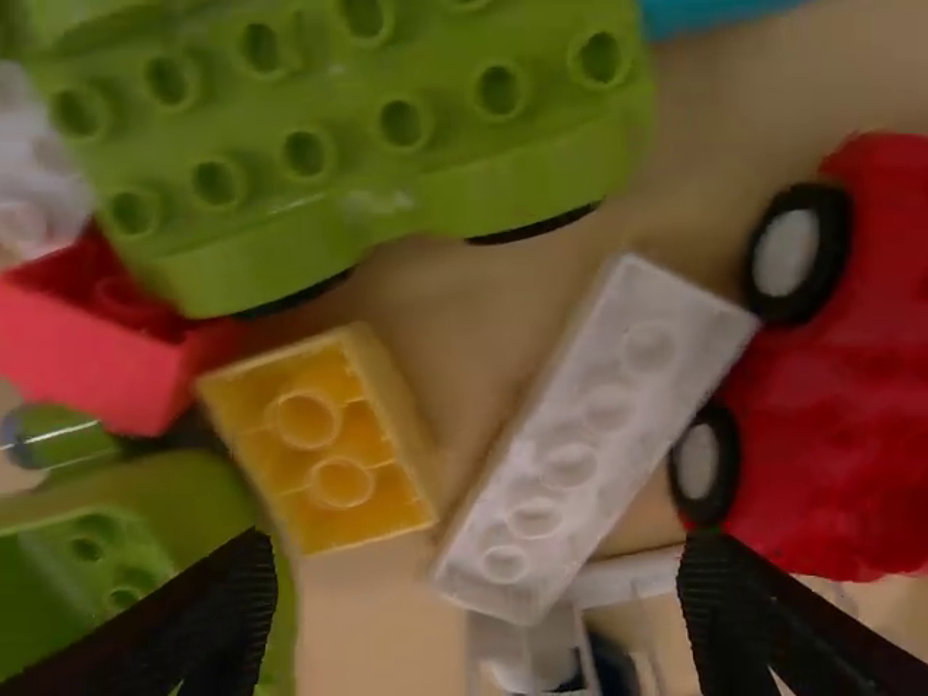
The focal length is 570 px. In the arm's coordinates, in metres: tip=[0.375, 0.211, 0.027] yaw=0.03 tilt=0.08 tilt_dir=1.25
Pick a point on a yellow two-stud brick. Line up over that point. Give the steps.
Yellow two-stud brick: at (322, 437)
Going straight down, the gripper lands at: (473, 417)
Offset right in the image ≈ -0.031 m
Offset up in the image ≈ 0.009 m, after correcting for the viewing angle (in raw pixels, the point is below the landing spot)
Image right, in the arm's axes = (cos(yaw), sin(yaw)) = (cos(0.03), sin(0.03)) = (1.000, 0.030)
Image up, in the arm's axes = (-sin(yaw), cos(yaw)) = (-0.030, 1.000)
Move = offset right × image right + offset up × image up = -0.031 × (1.000, 0.030) + 0.009 × (-0.030, 1.000) = (-0.031, 0.008) m
Goal = tip + move = (0.375, 0.211) + (-0.031, 0.008) = (0.344, 0.219) m
Distance to move = √((-0.031)² + 0.008²) = 0.032 m
Lined up before moving (within 0.02 m)? 0.032 ≥ 0.02, so no
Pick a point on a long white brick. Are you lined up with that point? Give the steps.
Long white brick: at (587, 437)
Going straight down, the gripper lands at: (473, 417)
Offset right in the image ≈ 0.026 m
Offset up in the image ≈ 0.003 m
Image right, in the arm's axes = (cos(yaw), sin(yaw)) = (cos(0.03), sin(0.03)) = (1.000, 0.030)
Image up, in the arm's axes = (-sin(yaw), cos(yaw)) = (-0.030, 1.000)
Move = offset right × image right + offset up × image up = 0.026 × (1.000, 0.030) + 0.003 × (-0.030, 1.000) = (0.026, 0.004) m
Goal = tip + move = (0.375, 0.211) + (0.026, 0.004) = (0.401, 0.215) m
Distance to move = √(0.026² + 0.004²) = 0.026 m
Lined up (within 0.02 m)? 0.026 ≥ 0.02, so no
